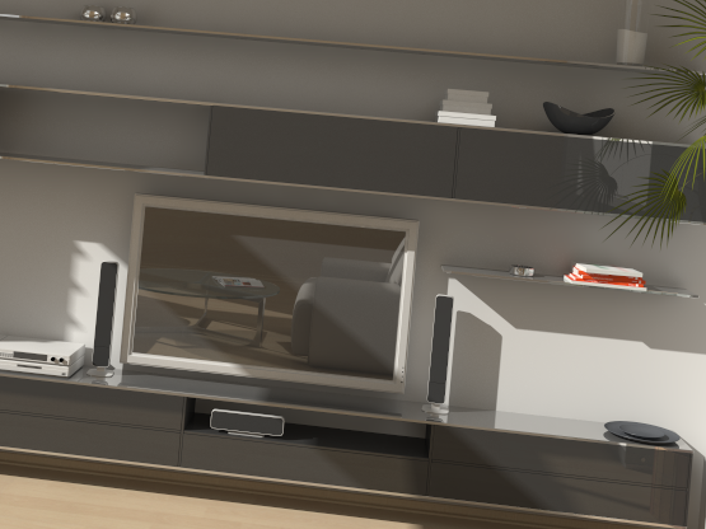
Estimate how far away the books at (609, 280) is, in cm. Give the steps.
Endpoints: (564, 275), (645, 285)
Real size ≈ 33.8 cm
Apparent size = √((645 − 564)² + (285 − 275)²) = 82 px
Focal length ≈ 1130 px
Distance = focal length × real size / apparent size = 1130 × 33.8 / 82 = 465.8 cm
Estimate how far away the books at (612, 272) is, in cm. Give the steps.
Endpoints: (573, 268), (643, 275)
Real size ≈ 29.0 cm
Apparent size = √((643 − 573)² + (275 − 268)²) = 70 px
Distance = focal length × real size / apparent size = 1130 × 29.0 / 70 = 468.1 cm
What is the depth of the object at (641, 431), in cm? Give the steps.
Endpoints: (622, 429), (667, 434)
Real size ≈ 18.5 cm
Apparent size = √((667 − 622)² + (434 − 429)²) = 45 px
Distance = focal length × real size / apparent size = 1130 × 18.5 / 45 = 464.6 cm
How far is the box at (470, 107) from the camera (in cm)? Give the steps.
Endpoints: (440, 106), (492, 109)
Real size ≈ 21.6 cm
Apparent size = √((492 − 440)² + (109 − 106)²) = 52 px
Distance = focal length × real size / apparent size = 1130 × 21.6 / 52 = 469.4 cm
